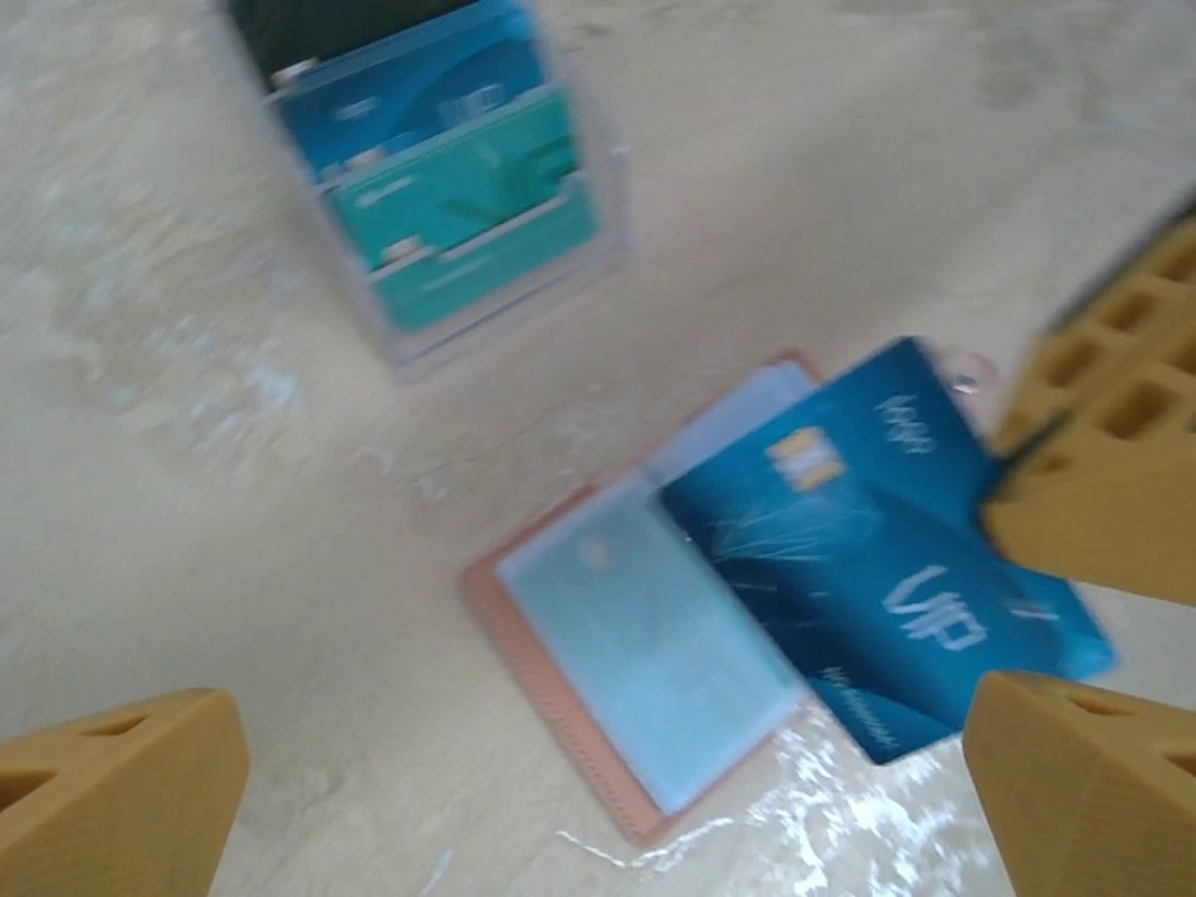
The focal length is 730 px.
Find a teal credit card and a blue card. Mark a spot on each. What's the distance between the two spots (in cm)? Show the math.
Teal credit card: pixel (683, 681), depth ≈ 23.7 cm
Blue card: pixel (836, 522), depth ≈ 13.2 cm
Offset across the image ≈ 6.5 cm
Depth offset = 23.7 - 13.2 = 10.5 cm
Straight-line distance = sqrt(offset across the image^2 + depth offset^2) = sqrt(6.5^2 + 10.5^2) = 12.3 cm
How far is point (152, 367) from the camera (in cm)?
25.3
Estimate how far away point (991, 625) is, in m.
0.138
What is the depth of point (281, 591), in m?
0.236
